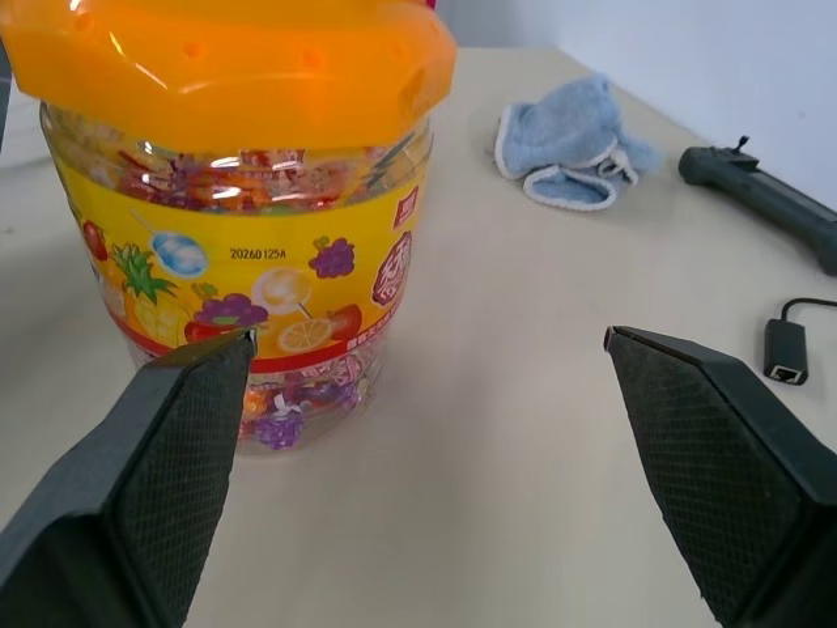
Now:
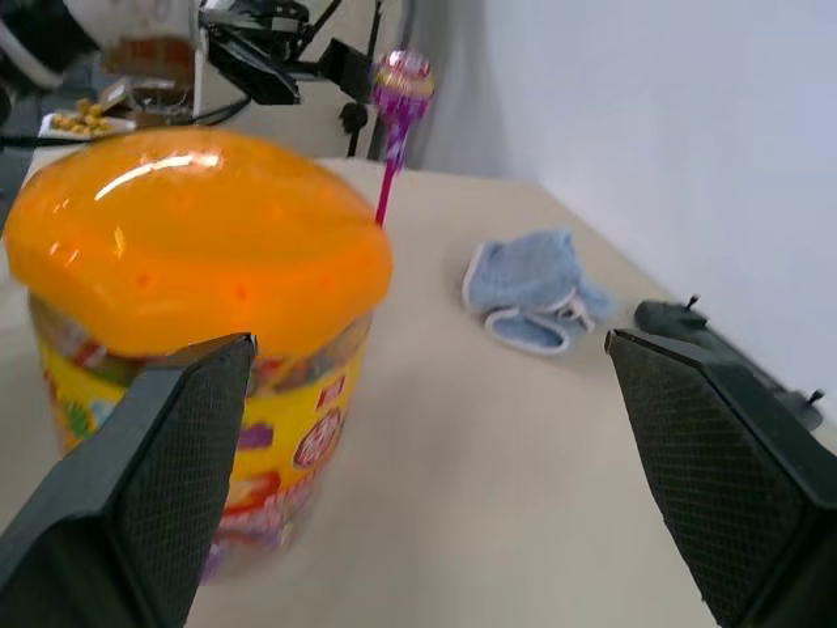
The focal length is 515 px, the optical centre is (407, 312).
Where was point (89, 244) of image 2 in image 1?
[117, 14]
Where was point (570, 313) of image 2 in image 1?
[612, 166]
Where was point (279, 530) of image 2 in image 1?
[355, 386]
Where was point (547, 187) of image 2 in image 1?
[564, 50]
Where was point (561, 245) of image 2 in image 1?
[600, 89]
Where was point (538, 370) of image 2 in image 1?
[586, 227]
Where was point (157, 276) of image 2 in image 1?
[207, 43]
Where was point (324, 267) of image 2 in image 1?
[395, 34]
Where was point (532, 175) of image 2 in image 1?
[547, 40]
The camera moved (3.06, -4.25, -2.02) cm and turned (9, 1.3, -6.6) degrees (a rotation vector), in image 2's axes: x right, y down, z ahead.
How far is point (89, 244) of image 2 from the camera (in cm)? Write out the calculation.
Same point in image 1: (117, 14)
Lens distortion: small
Without the rotation = (117, 14) rotated by (-9, -1.3, 6.6) degrees = (154, 82)
Parallax in y = 82 - 244 = -162 px
Pixels from centre = 82 - 312 = -230 px
Depth = (focal length * move down - pixels from centre * move ahead) / parallax = (515 * (-4.25) - (-230) * (-2.02)) / (-162) = (-2188.75 - 464.6) / (-162) = -2653.35 / (-162) = 16.4 cm
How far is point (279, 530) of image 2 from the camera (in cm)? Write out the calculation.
Same point in image 1: (355, 386)
Lens distortion: small
Without the rotation = (355, 386) rotated by (-9, -1.3, 6.6) degrees = (328, 464)
Parallax in y = 464 - 530 = -66 px
Pixels from centre = 464 - 312 = 152 px
Depth = (focal length * move down - pixels from centre * move ahead) / parallax = (515 * (-4.25) - 152 * (-2.02)) / (-66) = (-2188.75 - (-307.04)) / (-66) = -1881.71 / (-66) = 28.5 cm
